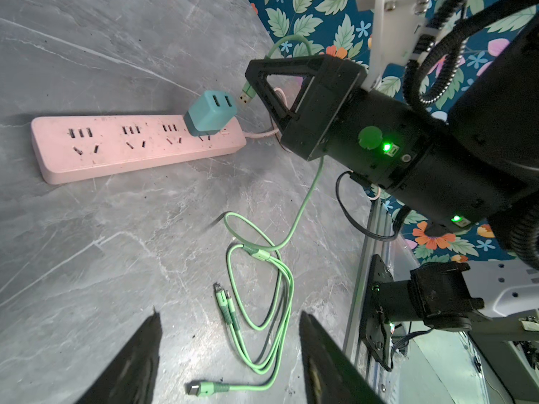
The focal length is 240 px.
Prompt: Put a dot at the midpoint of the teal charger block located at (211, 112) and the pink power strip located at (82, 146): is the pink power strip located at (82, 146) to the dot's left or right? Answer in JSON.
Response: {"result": "left"}

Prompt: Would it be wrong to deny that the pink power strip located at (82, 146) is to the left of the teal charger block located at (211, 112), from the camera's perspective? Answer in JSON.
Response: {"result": "yes"}

